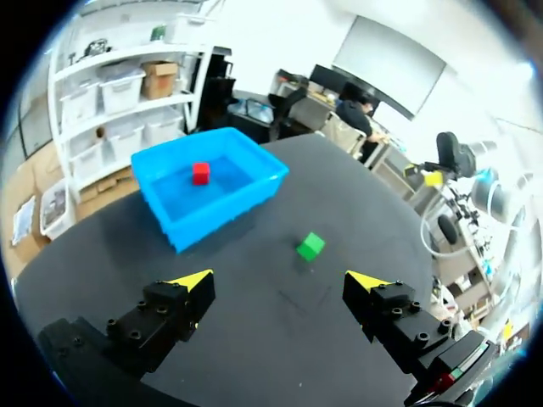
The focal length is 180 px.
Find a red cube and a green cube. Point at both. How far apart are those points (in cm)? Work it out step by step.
Red cube: pixel (200, 169), depth ≈ 29.0 cm
Green cube: pixel (311, 245), depth ≈ 27.5 cm
Offset in the image plane ≈ 22.9 cm
Depth offset = 29.0 − 27.5 = 1.5 cm
Straight-line distance = √(offset in the image plane² + depth offset²) = √(22.9² + 1.5²) = 22.9 cm
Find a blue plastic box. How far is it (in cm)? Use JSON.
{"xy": [248, 175], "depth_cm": 37.1}
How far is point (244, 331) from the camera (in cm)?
17.8
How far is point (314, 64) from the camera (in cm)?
228.4
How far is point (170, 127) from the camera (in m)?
1.099
